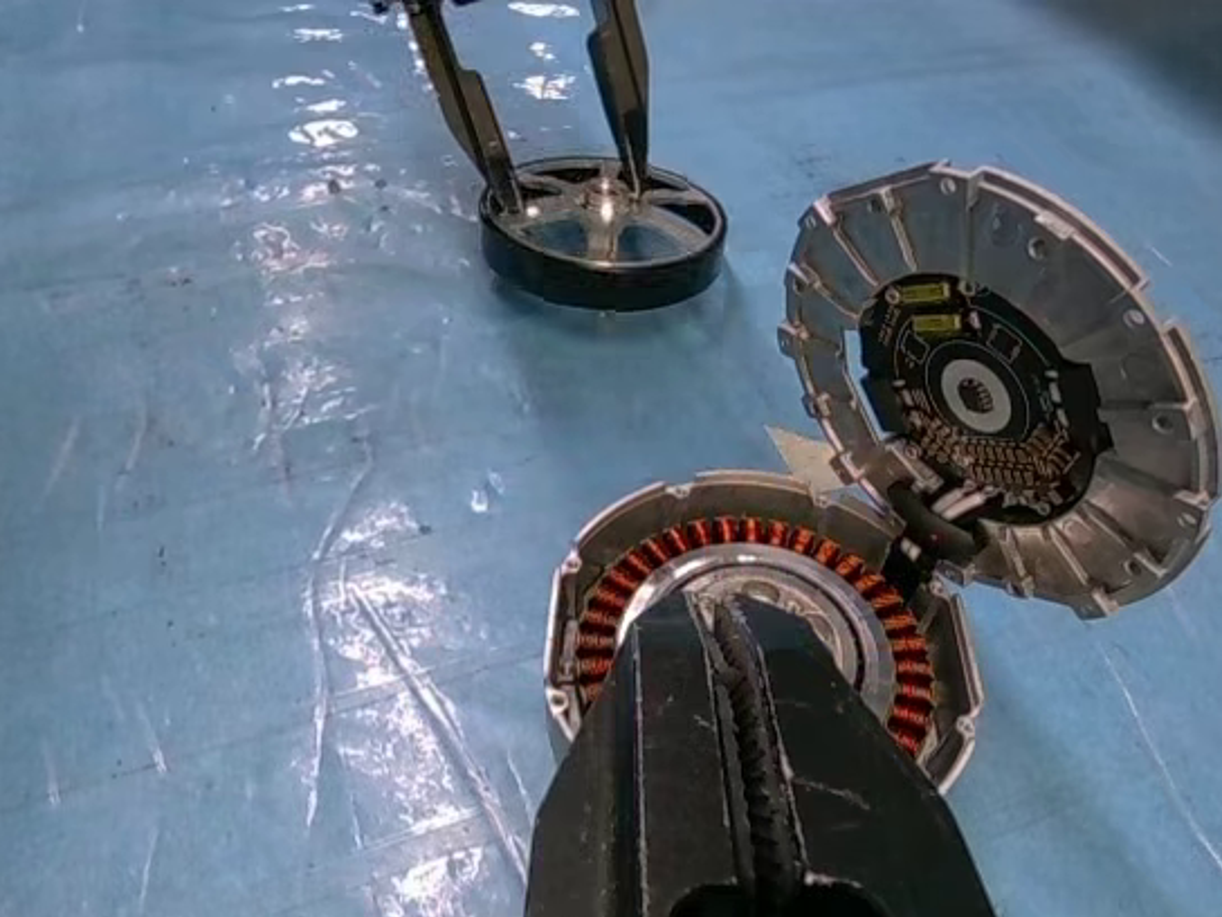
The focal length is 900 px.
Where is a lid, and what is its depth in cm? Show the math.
Position in the image: (1032, 421)
Endpoints: (902, 174), (1111, 612)
Size in the image = √((1111 - 902)² + (612 - 174)²) = 485 px
Physical size ≈ 8.6 cm
Depth = focal length · physical size / size in the image = 900 · 8.6 / 485 = 16.0 cm
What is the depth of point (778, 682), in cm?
7.7
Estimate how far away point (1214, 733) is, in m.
0.219
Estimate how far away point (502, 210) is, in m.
0.303
